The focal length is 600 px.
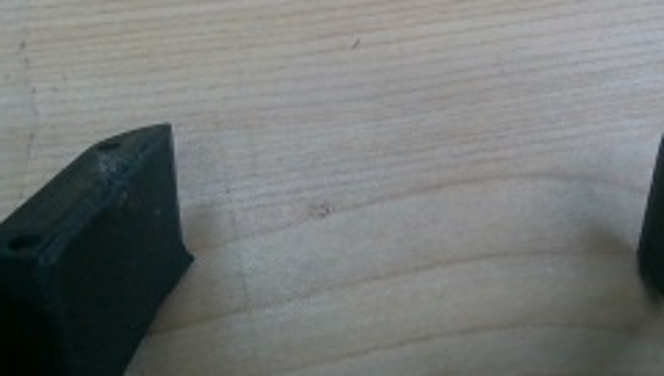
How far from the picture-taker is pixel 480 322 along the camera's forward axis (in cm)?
9.8

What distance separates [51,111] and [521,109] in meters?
0.09

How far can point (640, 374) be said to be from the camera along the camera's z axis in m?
0.09

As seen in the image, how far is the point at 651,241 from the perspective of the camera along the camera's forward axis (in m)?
0.10

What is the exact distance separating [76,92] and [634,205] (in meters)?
0.11

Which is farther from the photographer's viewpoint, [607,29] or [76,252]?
[607,29]

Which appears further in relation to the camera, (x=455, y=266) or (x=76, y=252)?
(x=455, y=266)

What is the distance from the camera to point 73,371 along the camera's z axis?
6.8 centimetres

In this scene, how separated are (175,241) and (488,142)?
0.190ft

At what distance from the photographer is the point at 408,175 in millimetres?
108

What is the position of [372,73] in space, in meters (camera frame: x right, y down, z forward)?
(0.008, -0.023, 0.117)

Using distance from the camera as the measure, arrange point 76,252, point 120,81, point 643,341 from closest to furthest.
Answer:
point 76,252 → point 643,341 → point 120,81

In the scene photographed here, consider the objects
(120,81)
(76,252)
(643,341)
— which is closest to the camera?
(76,252)

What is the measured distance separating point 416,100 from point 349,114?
0.043ft

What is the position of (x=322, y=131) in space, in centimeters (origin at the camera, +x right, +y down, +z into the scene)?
(-0.2, -1.1, 11.2)

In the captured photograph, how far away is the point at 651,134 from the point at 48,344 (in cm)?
10.3

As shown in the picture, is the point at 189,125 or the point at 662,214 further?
the point at 189,125

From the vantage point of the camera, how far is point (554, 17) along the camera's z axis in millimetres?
121

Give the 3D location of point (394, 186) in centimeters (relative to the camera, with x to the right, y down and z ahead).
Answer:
(1.1, 0.0, 10.7)

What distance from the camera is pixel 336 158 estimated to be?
0.11 metres

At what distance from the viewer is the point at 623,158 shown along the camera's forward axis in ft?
0.35

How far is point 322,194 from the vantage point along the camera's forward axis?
0.11 meters

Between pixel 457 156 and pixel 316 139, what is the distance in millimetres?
26
